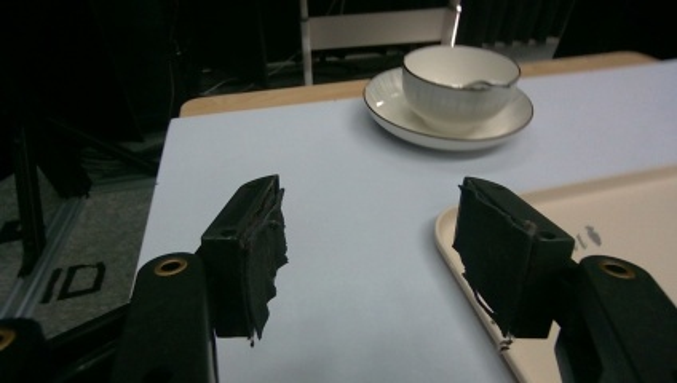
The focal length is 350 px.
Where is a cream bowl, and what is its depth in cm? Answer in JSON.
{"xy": [459, 78], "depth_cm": 39.3}
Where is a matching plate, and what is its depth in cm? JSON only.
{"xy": [516, 122], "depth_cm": 35.4}
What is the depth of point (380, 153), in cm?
35.5
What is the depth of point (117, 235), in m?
1.129
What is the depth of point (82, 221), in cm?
117.7
